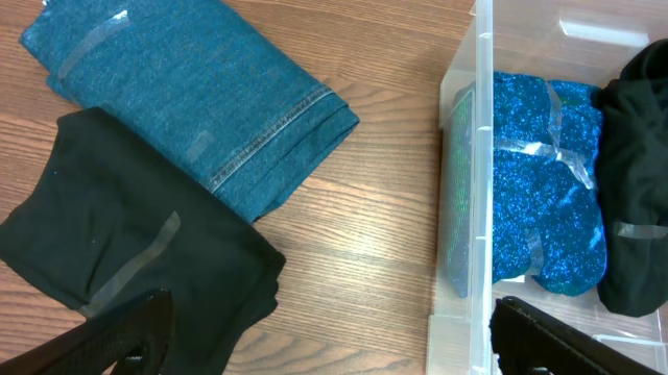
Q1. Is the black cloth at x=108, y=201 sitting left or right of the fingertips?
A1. left

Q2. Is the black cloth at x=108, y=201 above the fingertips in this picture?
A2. yes

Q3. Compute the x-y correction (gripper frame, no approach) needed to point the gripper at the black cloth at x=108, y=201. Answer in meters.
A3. 0.199 meters left, 0.068 meters down

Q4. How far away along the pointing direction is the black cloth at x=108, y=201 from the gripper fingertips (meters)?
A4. 0.188 meters

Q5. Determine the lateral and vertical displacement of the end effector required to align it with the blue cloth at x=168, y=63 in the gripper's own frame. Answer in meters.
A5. 0.161 meters left, 0.038 meters up

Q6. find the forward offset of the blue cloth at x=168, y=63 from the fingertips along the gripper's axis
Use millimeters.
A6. 274 millimeters

